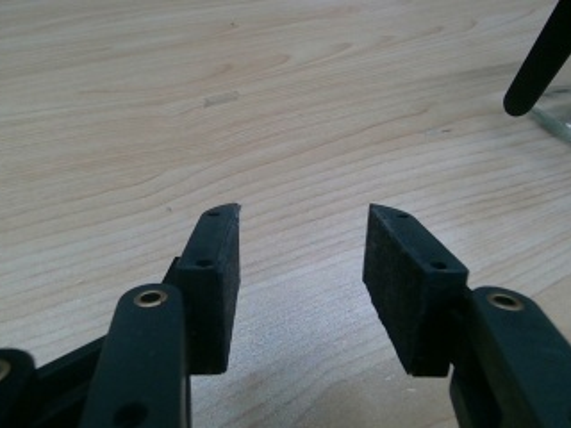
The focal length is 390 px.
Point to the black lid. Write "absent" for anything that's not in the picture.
absent

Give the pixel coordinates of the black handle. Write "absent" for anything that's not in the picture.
(546, 54)

